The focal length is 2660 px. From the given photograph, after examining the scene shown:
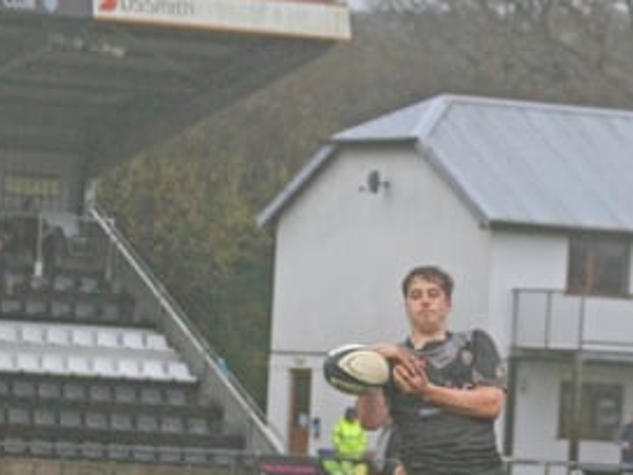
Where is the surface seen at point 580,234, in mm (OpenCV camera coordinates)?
(5514, -73, 55588)

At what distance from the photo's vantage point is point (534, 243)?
5521 cm

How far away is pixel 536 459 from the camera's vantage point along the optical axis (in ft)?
172

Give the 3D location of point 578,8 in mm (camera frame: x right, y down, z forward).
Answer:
(6895, -6032, 70336)

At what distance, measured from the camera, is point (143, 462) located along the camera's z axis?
1814 inches

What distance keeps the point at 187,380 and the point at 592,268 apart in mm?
9670

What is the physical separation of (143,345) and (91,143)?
6801 mm

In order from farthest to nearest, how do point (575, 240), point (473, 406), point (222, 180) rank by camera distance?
point (222, 180)
point (575, 240)
point (473, 406)

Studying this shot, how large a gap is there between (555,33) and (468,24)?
2.30 metres

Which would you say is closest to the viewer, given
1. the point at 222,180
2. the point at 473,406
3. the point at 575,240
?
the point at 473,406

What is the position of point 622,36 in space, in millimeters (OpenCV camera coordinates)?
(8074, -5307, 70424)

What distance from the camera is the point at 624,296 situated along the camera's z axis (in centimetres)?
5488

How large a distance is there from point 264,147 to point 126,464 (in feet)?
85.9

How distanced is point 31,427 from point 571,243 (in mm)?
13426

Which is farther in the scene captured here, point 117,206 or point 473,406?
point 117,206

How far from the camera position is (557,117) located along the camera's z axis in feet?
195

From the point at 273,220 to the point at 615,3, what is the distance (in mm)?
13411

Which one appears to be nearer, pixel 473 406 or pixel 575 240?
pixel 473 406

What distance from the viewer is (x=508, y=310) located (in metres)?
54.5

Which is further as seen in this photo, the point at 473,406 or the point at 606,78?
the point at 606,78

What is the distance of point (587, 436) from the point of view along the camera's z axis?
54902mm

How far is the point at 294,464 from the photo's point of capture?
45736 mm

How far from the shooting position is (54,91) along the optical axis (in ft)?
179
